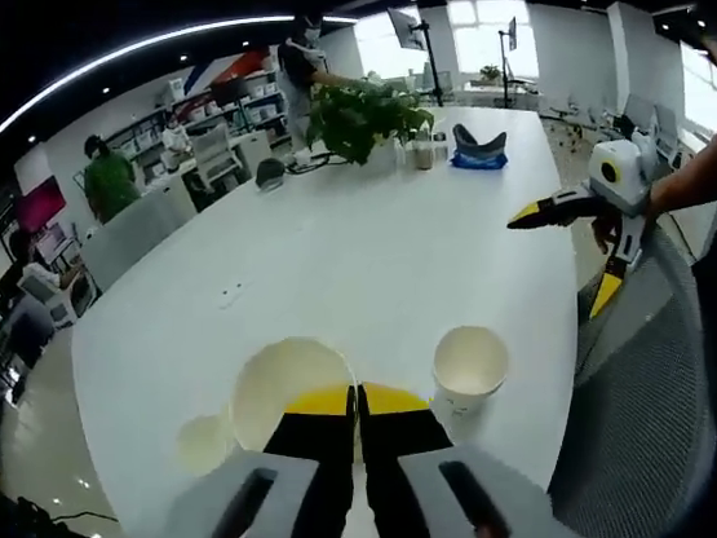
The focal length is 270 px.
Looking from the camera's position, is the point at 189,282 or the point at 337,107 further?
the point at 337,107

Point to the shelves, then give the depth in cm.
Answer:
(265, 111), 499.6 cm

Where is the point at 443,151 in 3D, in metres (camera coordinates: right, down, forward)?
(0.283, -0.381, 0.810)

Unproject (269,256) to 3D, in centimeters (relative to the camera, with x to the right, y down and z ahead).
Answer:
(-20.2, -2.7, 59.7)

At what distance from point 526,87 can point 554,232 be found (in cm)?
329.0

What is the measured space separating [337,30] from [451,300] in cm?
686.8

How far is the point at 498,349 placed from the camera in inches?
8.79

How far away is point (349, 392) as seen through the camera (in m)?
0.107

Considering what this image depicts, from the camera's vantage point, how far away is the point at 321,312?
434mm

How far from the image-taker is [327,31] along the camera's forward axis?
15.006ft

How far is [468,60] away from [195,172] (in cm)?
520.0

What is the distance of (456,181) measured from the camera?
687 millimetres

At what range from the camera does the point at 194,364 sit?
392 millimetres

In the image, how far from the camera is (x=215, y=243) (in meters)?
0.721

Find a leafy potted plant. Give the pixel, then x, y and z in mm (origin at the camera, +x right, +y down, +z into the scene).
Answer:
(366, 117), at (23, -413, 666)

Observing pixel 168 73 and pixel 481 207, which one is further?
pixel 168 73

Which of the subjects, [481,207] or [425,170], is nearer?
[481,207]

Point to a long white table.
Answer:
[359,256]

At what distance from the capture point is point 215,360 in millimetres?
393

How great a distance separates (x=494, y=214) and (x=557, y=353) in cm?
35.0
